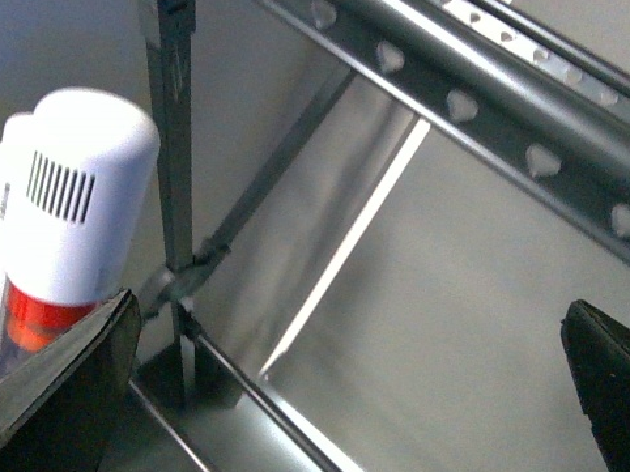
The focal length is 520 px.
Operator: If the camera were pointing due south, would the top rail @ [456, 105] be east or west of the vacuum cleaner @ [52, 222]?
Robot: West.
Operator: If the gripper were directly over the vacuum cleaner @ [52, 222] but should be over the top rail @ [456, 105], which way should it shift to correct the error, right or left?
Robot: Right.
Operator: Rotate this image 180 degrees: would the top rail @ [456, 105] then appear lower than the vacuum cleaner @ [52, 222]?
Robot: Yes.
